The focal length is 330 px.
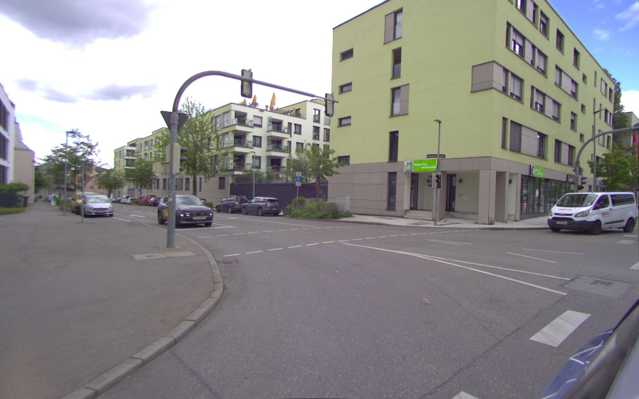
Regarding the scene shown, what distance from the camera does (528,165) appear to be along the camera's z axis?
2326 centimetres

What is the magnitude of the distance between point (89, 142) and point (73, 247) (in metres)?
33.2

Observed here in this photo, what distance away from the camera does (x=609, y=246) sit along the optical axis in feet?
36.4

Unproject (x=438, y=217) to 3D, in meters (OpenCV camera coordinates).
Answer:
(7.22, 1.22, 19.38)

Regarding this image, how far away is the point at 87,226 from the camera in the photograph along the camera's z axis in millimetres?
15214

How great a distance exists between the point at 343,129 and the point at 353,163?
3.24 meters

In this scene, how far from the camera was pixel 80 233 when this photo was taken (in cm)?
1255

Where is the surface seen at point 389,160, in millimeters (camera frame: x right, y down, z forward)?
(5729, -2617, 25419)

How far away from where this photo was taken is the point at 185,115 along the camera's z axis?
10.1 meters

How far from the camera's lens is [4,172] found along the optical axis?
1335 inches

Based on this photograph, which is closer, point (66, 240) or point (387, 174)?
point (66, 240)

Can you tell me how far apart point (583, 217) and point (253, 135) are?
134ft

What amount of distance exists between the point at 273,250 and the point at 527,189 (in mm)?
22775

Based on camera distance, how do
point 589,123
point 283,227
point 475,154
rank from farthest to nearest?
point 589,123, point 475,154, point 283,227

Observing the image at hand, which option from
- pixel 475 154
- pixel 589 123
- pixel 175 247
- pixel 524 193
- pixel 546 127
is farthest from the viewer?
pixel 589 123

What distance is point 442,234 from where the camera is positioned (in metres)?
14.1

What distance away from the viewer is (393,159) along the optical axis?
25.3 m

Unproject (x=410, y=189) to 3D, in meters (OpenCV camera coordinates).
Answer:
(7.09, -0.42, 24.63)

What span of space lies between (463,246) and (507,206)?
1332cm

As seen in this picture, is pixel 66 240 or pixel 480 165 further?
pixel 480 165

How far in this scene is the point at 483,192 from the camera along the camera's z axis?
65.7 ft

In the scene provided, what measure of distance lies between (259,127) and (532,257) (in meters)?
44.2

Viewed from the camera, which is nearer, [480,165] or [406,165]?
[480,165]
